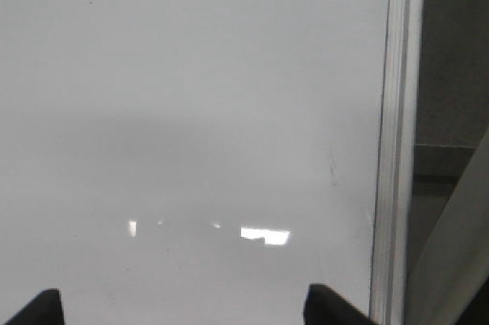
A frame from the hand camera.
Distance of the whiteboard at pixel (150,152) from the gripper fingertips?
[A] 700 mm [B] 1391 mm [C] 353 mm [D] 178 mm

D

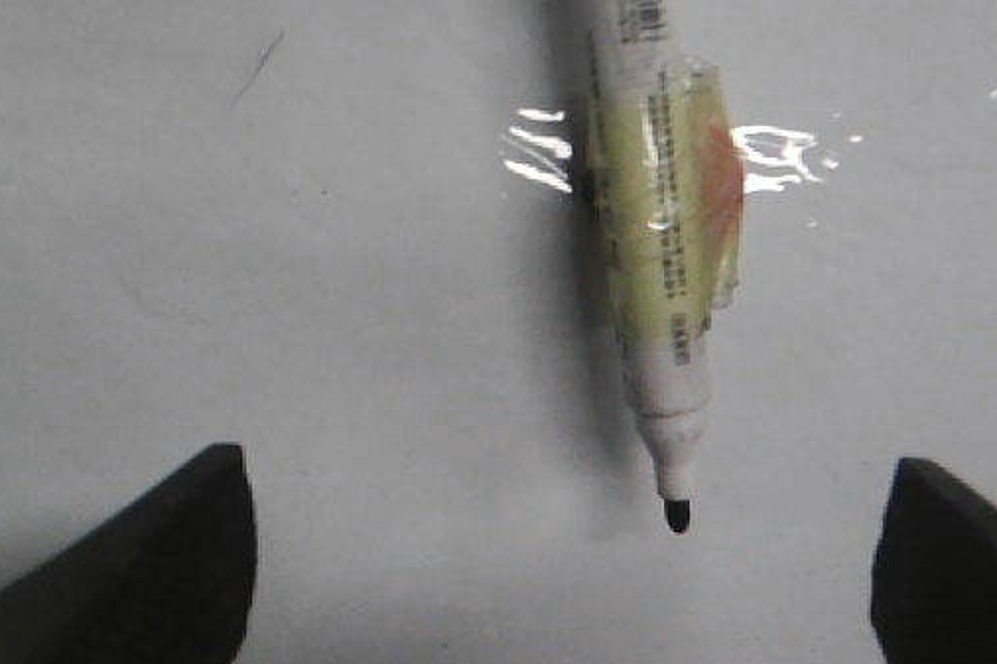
Distance of the marker at pixel (666,174) from the gripper fingertips?
[A] 33 mm [B] 71 mm

B

